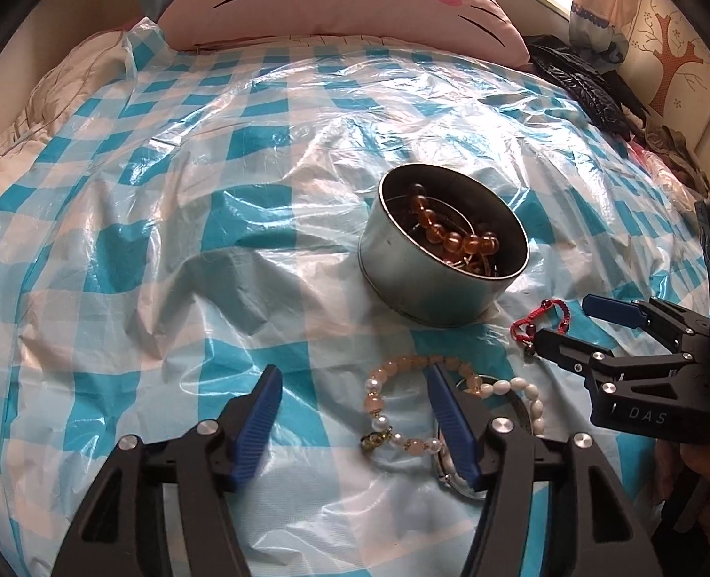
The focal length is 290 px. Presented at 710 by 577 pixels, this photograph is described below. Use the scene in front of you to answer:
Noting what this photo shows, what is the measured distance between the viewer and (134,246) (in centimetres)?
15.6

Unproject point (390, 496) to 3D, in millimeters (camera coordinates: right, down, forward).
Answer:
(15, 87, 99)

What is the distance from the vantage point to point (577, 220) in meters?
0.216

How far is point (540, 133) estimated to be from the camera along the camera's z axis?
38.1 cm

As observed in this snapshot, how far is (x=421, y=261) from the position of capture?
0.130 m

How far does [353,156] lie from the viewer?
226 mm

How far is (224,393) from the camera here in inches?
4.48

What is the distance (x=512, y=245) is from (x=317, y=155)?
0.158m

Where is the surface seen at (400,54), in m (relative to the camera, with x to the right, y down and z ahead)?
(0.105, -0.548, 0.505)

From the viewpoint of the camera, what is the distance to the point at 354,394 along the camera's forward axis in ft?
0.425

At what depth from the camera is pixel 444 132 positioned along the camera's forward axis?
281mm

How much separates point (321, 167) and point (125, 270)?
16.2cm

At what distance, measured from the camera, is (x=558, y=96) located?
0.534 metres

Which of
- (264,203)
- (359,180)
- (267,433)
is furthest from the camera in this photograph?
(359,180)

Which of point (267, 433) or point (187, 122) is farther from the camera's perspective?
point (187, 122)

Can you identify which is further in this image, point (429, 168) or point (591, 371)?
point (429, 168)

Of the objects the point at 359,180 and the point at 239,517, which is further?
the point at 359,180

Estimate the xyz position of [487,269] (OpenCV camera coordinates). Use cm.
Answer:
(8.1, -1.2, 16.4)

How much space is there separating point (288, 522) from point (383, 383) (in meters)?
0.078

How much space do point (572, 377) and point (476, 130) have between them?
291 mm

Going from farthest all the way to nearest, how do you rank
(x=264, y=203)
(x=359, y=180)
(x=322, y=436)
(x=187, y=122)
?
(x=187, y=122) → (x=359, y=180) → (x=264, y=203) → (x=322, y=436)

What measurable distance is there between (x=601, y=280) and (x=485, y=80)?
0.573m

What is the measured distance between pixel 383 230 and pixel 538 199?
0.613ft
